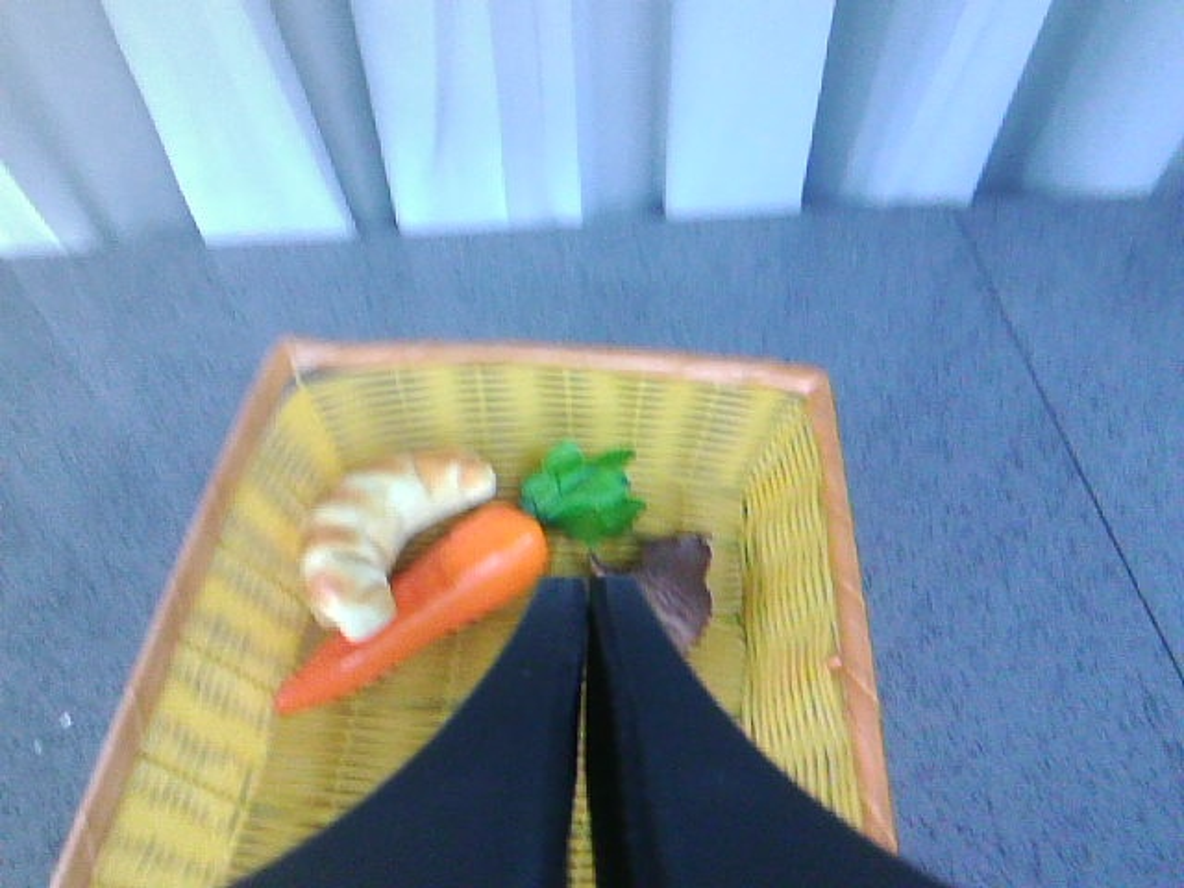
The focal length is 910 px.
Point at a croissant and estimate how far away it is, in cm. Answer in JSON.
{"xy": [393, 498], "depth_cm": 43.5}
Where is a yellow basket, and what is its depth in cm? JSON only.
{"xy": [208, 785], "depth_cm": 37.3}
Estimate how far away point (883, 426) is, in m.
0.524
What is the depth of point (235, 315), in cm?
57.2
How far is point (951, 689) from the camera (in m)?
0.430
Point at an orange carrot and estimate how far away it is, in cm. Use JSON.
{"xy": [491, 559], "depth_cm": 42.3}
